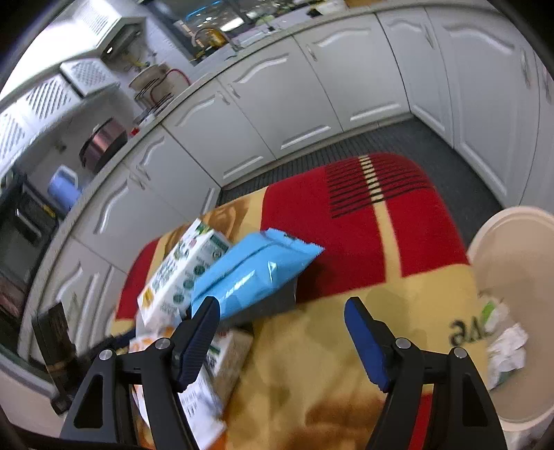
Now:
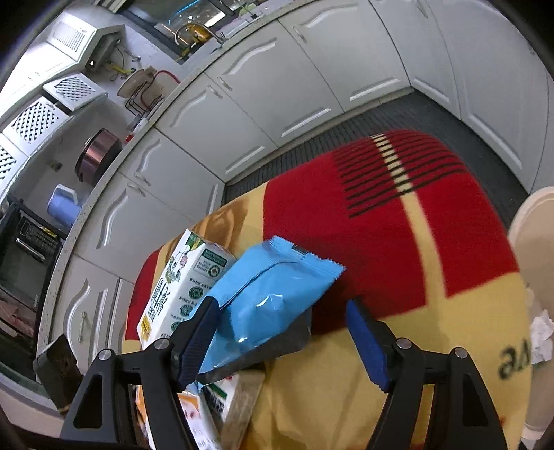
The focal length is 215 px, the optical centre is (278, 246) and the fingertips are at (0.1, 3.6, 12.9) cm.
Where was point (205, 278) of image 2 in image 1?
[208, 259]
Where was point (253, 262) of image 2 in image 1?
[251, 244]
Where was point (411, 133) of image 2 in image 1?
[392, 156]
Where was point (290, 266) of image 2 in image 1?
[282, 246]
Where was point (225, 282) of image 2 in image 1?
[225, 260]
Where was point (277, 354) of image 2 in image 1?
[266, 314]
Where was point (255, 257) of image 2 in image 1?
[253, 240]
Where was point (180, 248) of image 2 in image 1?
[189, 232]
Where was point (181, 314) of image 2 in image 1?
[184, 286]
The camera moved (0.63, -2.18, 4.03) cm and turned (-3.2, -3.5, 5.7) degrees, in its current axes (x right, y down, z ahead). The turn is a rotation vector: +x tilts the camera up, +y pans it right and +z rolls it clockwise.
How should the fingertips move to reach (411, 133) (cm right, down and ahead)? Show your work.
In image 1: (392, 156)
Lens distortion: too large to triangulate
Depth: about 15.2 cm
Right of the camera: about 12.5 cm
Down from the camera: about -10.7 cm
Offset = (right, down, depth) - fingertips = (12.5, -10.7, 15.2) - (0.1, 3.6, 12.9) = (12.4, -14.3, 2.3) cm
Would closing now pinch that exact spot? no
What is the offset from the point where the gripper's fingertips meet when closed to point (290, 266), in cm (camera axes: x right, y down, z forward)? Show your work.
In image 1: (282, 246)
Lens distortion: small
Corrected for the turn = (282, 246) rotated by (3.2, 3.5, -5.7) degrees = (295, 233)
Parallax in y = 233 - 266 = -33 px
Pixels from centre = 233 - 246 = -13 px
Depth = (focal length * move down - pixels from centre * move ahead) / parallax = (215 * (-2.18) - (-13) * 4.03) / (-33) = (-468.7 - (-52.39)) / (-33) = -416.31 / (-33) = 12.6 cm
Right of the camera = (x - centre x) * depth / focal length = (290 - 278) * 12.6 / 215 = 0.7 cm
Down from the camera = (y - centre y) * depth / focal length = (266 - 246) * 12.6 / 215 = 1.2 cm
Offset = (right, down, depth) - fingertips = (0.7, 1.2, 12.6) - (0.1, 3.6, 12.9) = (0.6, -2.4, -0.3) cm
Would closing now pinch that exact spot? no
